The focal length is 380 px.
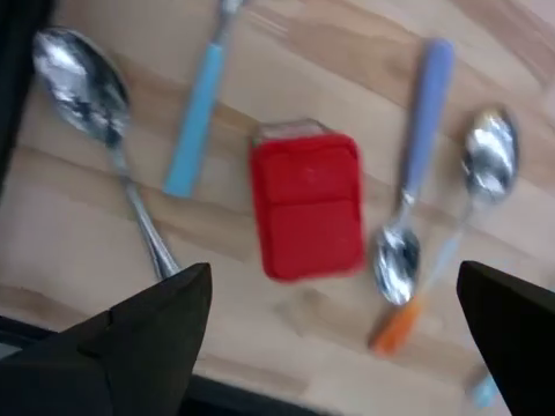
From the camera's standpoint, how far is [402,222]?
249 millimetres

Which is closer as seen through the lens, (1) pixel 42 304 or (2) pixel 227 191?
(2) pixel 227 191

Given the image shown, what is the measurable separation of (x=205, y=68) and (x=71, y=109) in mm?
77

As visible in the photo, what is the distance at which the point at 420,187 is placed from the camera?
0.801 feet

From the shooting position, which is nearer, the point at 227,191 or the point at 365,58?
the point at 365,58

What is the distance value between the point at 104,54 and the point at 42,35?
28 millimetres

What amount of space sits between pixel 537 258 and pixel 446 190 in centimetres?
9.5

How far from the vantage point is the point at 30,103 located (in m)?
0.22

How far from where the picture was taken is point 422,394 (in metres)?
0.30

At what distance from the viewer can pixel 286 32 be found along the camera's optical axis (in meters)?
0.21

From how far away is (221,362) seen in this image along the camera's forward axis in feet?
0.94

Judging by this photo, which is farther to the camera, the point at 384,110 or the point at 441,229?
the point at 441,229

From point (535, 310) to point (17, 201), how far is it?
27.3 centimetres

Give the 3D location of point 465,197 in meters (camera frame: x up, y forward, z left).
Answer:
(0.008, 0.248, -0.129)

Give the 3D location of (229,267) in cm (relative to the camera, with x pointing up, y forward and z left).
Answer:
(-4.1, 26.0, 3.2)

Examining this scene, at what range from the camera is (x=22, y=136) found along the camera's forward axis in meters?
0.23

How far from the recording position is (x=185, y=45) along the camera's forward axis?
215 mm

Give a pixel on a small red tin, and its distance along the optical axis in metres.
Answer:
(308, 207), 0.162 metres
